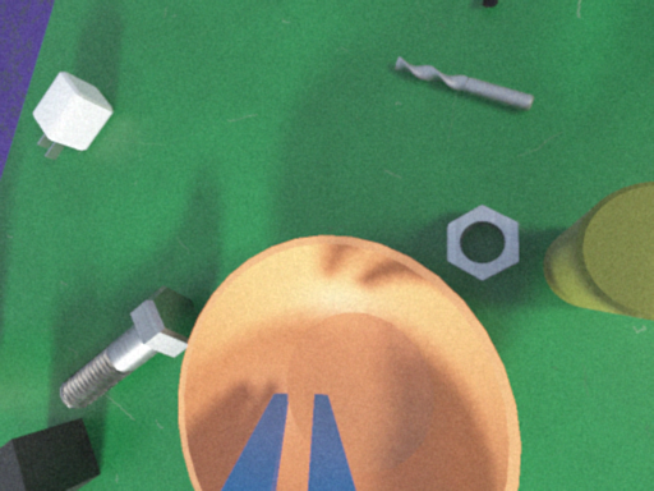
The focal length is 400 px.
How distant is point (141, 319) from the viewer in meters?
0.20

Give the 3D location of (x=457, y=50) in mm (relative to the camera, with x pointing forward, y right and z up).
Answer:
(182, 59, 88)

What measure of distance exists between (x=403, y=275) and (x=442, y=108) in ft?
0.28

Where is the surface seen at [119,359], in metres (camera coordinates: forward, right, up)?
(0.209, -0.108, -0.060)

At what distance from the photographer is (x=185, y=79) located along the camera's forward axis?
24.4cm

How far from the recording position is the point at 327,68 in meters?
0.21

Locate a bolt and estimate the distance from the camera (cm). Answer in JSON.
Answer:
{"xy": [155, 329], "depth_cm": 19.3}

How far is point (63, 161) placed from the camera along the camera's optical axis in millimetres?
281

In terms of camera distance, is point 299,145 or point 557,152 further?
point 299,145

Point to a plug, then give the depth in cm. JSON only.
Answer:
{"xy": [70, 114], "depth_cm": 24.7}

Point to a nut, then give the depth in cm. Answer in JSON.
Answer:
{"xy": [483, 220], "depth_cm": 15.7}

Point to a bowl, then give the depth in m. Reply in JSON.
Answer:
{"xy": [358, 352], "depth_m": 0.181}

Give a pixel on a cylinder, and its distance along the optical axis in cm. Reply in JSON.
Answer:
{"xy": [608, 256], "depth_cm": 9.1}

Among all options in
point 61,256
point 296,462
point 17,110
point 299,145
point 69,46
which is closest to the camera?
point 296,462

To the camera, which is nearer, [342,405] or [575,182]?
[575,182]

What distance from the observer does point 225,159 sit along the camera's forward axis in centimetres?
22.6

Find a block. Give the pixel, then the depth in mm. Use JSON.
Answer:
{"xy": [49, 459], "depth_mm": 220}

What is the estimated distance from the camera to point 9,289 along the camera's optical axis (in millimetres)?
289

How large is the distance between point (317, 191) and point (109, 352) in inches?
5.46

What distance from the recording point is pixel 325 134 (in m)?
0.20

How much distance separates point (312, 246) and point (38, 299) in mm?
232

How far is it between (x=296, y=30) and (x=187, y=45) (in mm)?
77

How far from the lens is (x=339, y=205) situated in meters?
0.20
